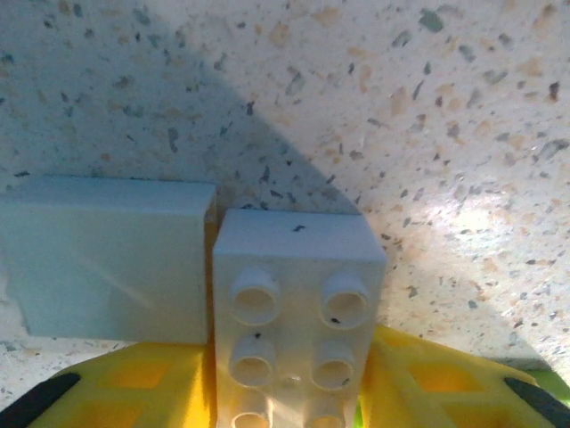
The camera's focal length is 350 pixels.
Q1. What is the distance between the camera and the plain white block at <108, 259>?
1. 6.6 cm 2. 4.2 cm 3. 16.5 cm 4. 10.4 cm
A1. 1

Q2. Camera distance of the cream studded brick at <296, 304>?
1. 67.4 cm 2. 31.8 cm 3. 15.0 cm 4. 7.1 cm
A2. 4

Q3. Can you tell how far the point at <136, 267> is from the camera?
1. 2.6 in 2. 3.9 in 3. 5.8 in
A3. 1

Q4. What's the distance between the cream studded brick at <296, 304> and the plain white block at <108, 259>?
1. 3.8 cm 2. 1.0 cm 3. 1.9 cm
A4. 1

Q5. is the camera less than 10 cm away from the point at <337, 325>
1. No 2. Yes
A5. 2

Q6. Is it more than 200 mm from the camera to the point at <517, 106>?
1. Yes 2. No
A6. 2

